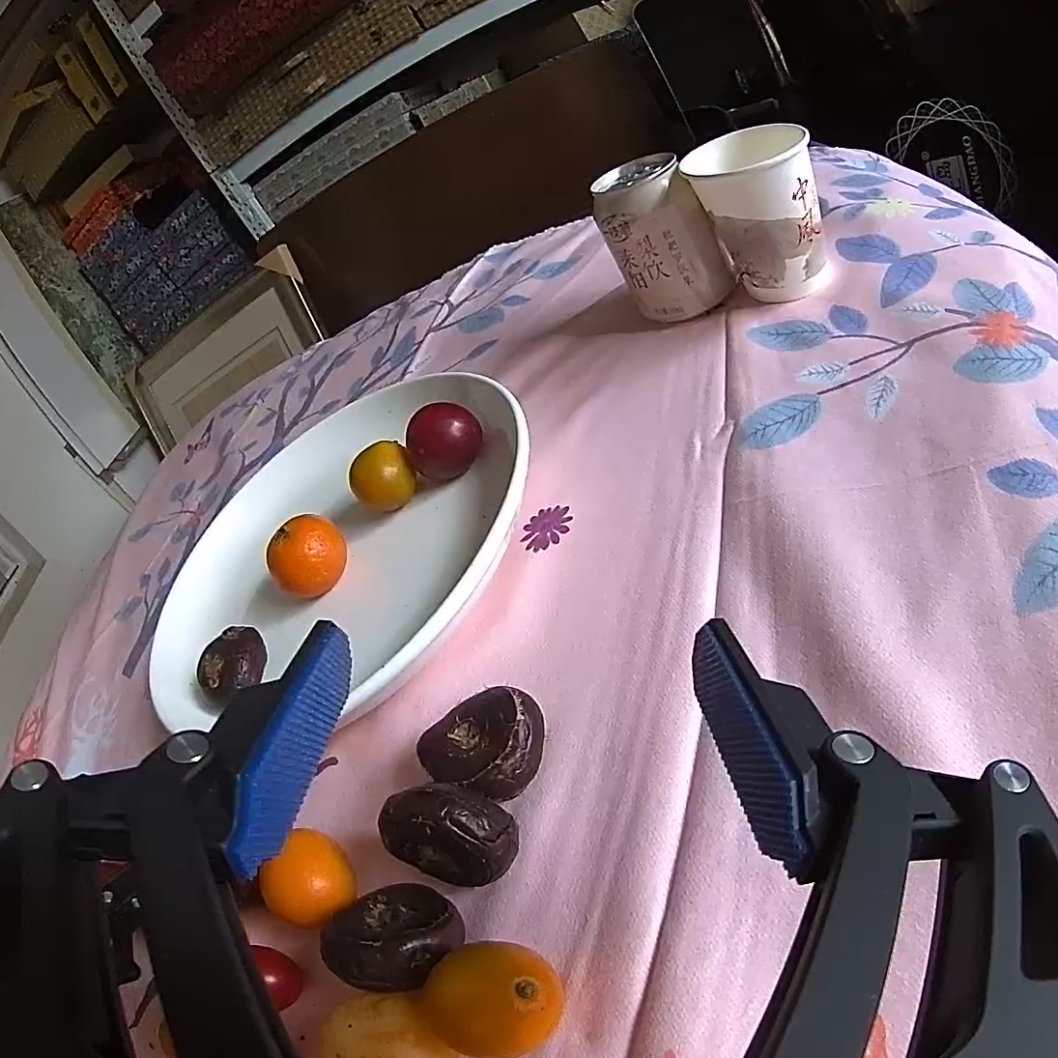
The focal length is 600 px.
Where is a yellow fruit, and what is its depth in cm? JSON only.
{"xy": [383, 477], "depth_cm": 31.2}
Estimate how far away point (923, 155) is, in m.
0.794
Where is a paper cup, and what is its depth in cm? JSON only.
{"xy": [753, 177], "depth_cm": 24.0}
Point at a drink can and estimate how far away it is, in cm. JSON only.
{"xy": [656, 229], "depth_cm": 29.7}
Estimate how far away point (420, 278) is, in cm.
119.2
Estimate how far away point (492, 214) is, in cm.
109.5
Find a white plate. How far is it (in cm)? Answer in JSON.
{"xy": [420, 560], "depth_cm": 28.4}
